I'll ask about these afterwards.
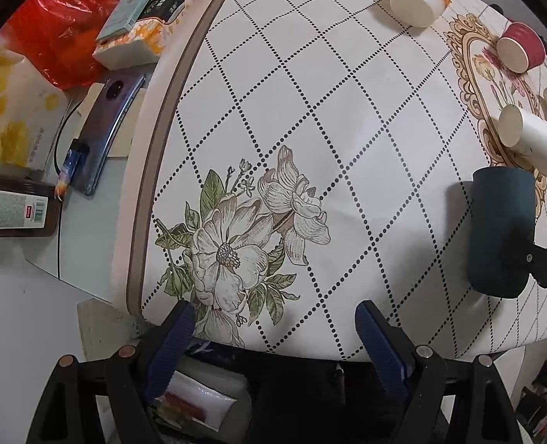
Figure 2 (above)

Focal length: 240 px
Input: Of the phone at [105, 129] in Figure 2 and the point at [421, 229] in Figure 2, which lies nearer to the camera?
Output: The point at [421, 229] in Figure 2
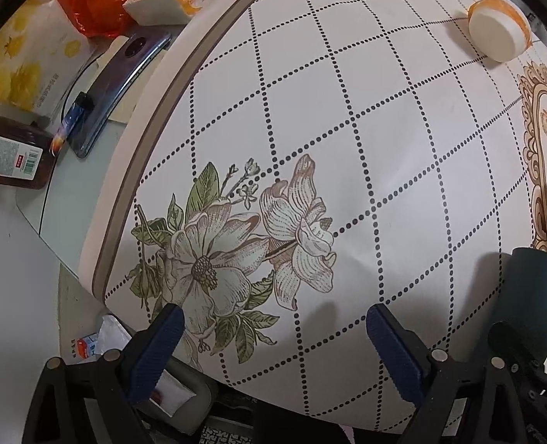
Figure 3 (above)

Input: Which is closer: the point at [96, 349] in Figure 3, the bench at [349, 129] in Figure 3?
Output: The bench at [349, 129] in Figure 3
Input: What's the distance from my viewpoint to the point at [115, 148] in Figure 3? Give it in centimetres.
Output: About 17.5 cm
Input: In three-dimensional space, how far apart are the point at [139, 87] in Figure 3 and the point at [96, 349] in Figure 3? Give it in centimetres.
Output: About 67.8 cm
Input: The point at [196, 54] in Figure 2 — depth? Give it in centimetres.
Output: About 20.6 cm
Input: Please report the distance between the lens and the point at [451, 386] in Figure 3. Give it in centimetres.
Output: About 4.4 cm
